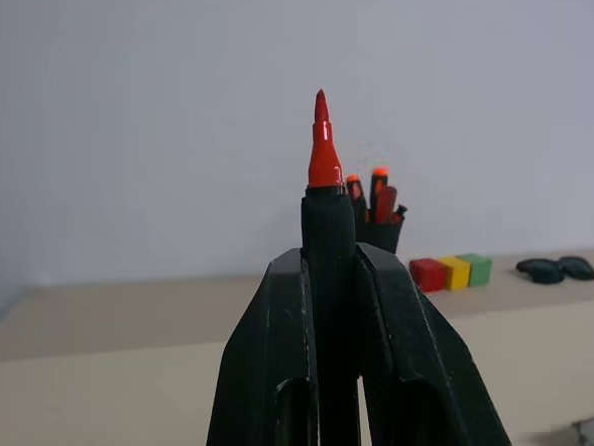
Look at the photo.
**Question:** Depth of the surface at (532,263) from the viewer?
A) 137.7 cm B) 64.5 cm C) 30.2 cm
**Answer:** B

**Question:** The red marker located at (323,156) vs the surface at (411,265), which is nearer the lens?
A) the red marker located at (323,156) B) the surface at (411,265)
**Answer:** A

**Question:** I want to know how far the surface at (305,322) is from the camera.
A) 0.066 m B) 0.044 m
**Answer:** A

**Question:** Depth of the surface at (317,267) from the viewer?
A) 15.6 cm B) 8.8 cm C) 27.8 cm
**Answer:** B

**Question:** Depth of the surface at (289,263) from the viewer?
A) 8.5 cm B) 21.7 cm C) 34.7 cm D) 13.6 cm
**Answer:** A

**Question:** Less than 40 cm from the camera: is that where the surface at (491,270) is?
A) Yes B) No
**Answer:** B

